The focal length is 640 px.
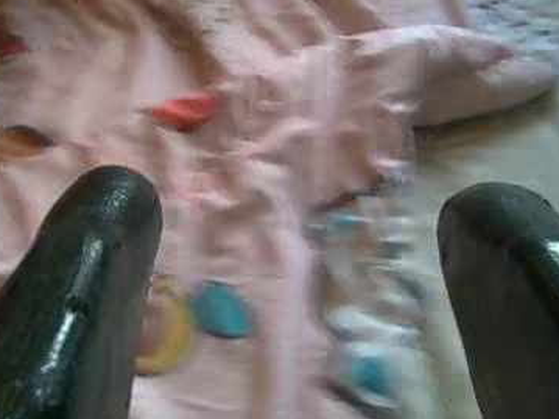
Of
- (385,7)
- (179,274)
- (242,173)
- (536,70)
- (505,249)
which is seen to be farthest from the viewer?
(385,7)

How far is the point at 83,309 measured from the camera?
0.065 metres

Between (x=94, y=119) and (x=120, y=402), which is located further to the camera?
(x=94, y=119)

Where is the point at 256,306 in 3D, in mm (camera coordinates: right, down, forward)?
(-18, 67, 443)

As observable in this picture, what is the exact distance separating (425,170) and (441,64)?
0.100 meters

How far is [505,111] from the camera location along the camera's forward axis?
26.87 inches

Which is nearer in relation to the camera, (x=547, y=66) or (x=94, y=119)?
(x=94, y=119)

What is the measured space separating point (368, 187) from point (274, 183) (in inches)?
3.00

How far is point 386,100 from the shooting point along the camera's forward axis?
1.785 feet

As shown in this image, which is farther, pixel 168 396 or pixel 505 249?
pixel 168 396

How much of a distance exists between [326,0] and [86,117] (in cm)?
36.9

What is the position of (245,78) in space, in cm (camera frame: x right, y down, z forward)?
(-3.2, -11.7, 55.2)

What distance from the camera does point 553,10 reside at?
2.857 ft

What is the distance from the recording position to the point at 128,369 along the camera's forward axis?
3.48 inches

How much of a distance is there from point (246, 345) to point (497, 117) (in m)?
0.403

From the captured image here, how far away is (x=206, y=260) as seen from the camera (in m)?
0.454

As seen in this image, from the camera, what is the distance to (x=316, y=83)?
566 millimetres

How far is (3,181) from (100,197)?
0.414 meters

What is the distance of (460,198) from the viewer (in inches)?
4.05

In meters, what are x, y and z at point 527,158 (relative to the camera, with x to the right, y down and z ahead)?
(0.246, -0.052, 0.634)

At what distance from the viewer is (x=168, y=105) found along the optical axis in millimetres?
532

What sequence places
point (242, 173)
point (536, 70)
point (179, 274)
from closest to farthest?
point (179, 274), point (242, 173), point (536, 70)

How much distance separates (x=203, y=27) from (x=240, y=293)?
1.125 ft
